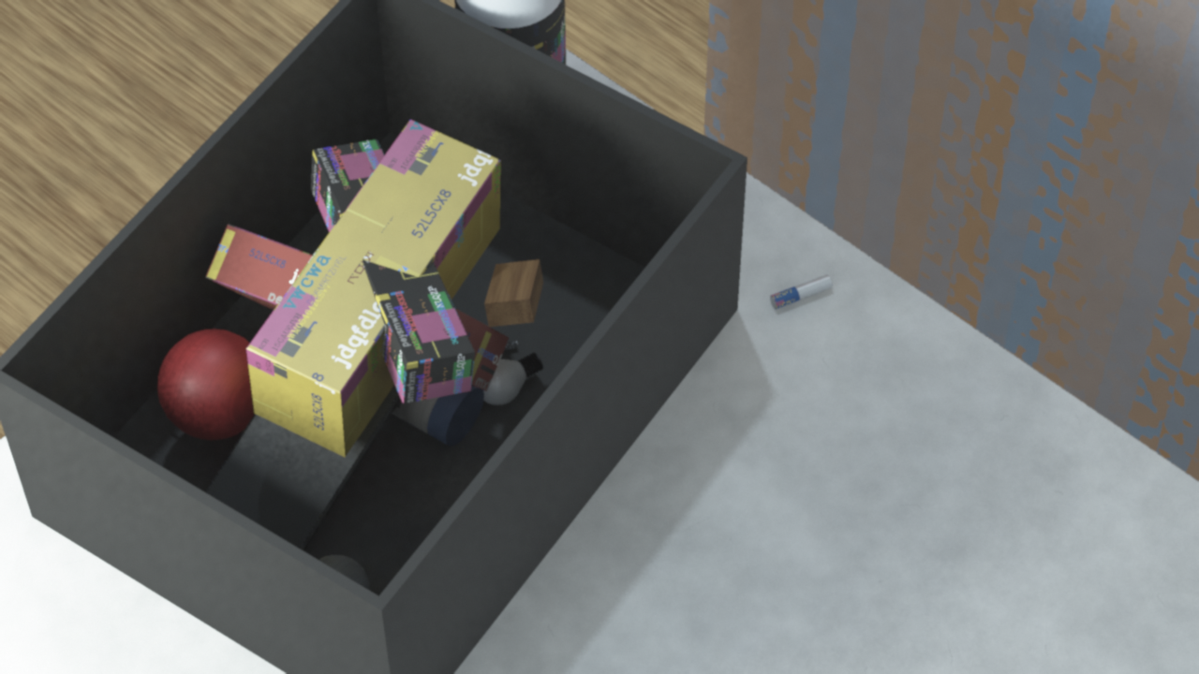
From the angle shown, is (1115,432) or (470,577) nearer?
(470,577)

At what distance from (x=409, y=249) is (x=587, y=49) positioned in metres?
1.41

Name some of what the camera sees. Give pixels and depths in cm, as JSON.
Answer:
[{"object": "box", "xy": [333, 298], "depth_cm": 174.9}, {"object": "battery", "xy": [801, 291], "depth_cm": 194.6}]

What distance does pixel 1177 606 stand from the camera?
181.4cm

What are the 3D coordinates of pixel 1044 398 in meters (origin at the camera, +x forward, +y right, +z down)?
(1.906, 0.303, 0.042)

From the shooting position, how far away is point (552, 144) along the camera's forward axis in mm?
1922

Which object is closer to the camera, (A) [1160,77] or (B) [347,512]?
(B) [347,512]

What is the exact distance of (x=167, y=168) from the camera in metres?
3.06

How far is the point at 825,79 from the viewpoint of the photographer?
2335mm

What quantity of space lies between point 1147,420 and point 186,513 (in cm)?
95.1

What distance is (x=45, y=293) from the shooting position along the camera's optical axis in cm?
296.4

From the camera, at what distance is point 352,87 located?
1.95 meters

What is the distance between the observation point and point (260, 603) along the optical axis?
1724mm

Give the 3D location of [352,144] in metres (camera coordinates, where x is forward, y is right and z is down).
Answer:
(1.840, -0.162, -0.126)

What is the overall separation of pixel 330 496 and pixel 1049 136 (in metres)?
0.68

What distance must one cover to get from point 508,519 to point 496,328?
0.765 ft

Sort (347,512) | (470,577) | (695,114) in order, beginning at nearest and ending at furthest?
1. (470,577)
2. (347,512)
3. (695,114)

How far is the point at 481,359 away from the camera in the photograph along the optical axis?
1.81m
